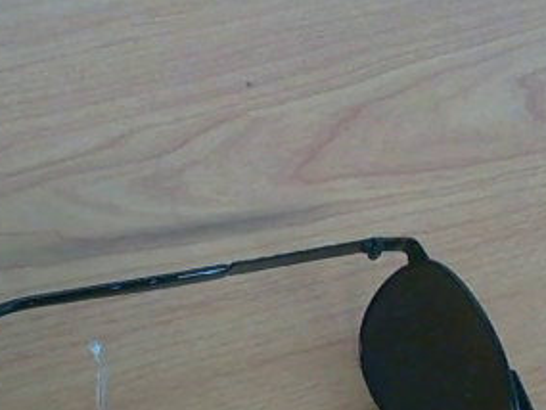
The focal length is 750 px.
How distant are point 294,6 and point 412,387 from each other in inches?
6.58

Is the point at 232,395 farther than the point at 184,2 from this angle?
No

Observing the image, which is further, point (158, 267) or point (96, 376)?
point (158, 267)

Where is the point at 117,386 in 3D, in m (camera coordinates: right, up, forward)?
(-0.046, -0.054, 0.220)

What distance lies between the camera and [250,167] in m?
0.268

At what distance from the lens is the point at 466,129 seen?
299 mm

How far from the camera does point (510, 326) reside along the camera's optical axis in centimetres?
25.9

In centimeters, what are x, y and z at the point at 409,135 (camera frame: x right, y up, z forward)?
(5.1, 2.7, 29.1)

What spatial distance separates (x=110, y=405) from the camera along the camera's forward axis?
216 millimetres

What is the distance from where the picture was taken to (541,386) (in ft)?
0.823

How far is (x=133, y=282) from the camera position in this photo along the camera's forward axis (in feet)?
0.777

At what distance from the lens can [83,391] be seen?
217 mm

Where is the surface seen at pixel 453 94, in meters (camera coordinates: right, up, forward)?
(0.071, 0.044, 0.306)

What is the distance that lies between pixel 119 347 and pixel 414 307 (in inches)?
3.48

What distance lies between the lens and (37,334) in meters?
0.222

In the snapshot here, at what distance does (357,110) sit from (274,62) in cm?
3.7

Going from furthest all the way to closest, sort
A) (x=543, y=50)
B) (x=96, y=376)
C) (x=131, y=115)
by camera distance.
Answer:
1. (x=543, y=50)
2. (x=131, y=115)
3. (x=96, y=376)

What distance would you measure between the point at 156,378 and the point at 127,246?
4.5 cm

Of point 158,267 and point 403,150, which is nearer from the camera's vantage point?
point 158,267

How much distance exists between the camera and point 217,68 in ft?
0.943

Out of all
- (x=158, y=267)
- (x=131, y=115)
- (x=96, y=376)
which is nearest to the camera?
(x=96, y=376)

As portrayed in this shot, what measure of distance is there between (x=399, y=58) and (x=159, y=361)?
16.0 cm

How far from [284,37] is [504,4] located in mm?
106
